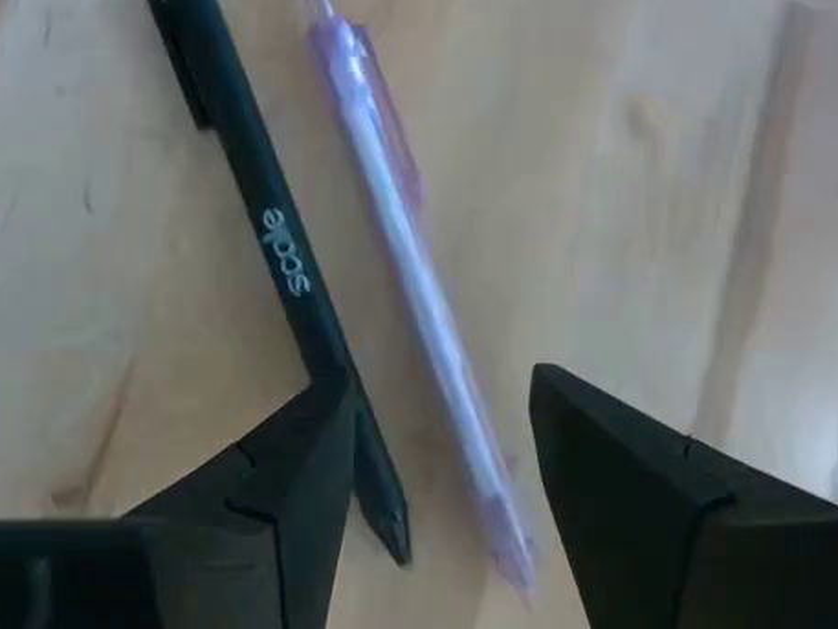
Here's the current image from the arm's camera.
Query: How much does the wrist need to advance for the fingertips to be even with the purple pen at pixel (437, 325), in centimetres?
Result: 2 centimetres forward.
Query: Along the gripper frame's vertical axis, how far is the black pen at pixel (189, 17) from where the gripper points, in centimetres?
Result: 7 centimetres up.
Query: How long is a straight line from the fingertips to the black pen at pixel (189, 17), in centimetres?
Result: Roughly 9 centimetres.
